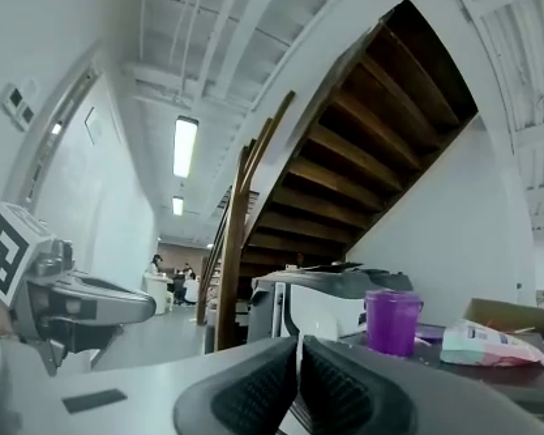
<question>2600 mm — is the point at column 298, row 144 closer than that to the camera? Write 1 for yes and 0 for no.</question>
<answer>1</answer>
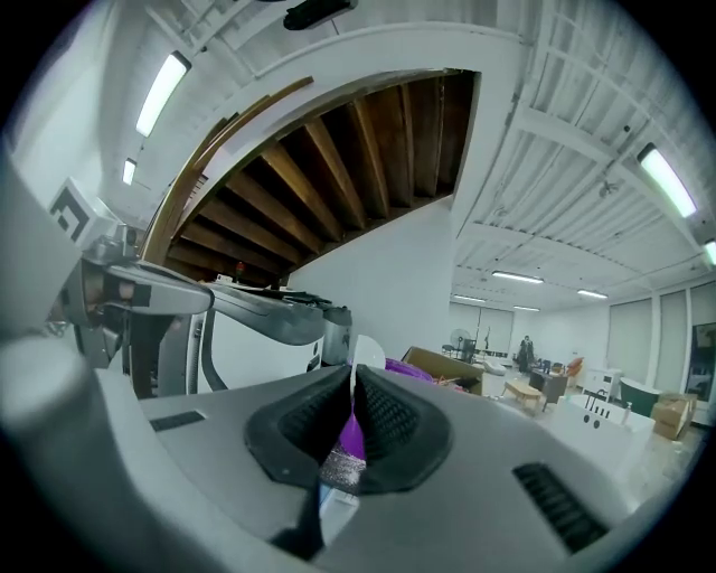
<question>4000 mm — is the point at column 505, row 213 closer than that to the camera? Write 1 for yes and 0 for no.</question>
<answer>1</answer>
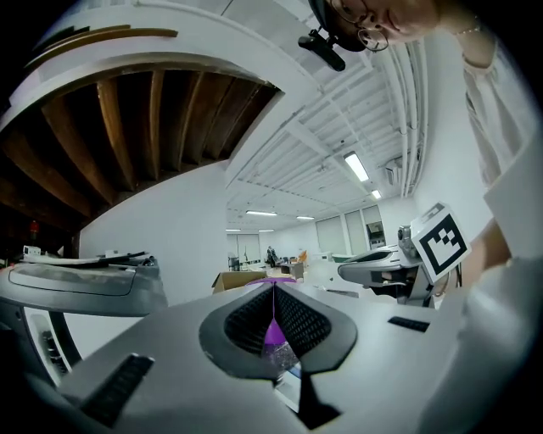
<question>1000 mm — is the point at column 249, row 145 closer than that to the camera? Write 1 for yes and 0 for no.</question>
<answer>0</answer>
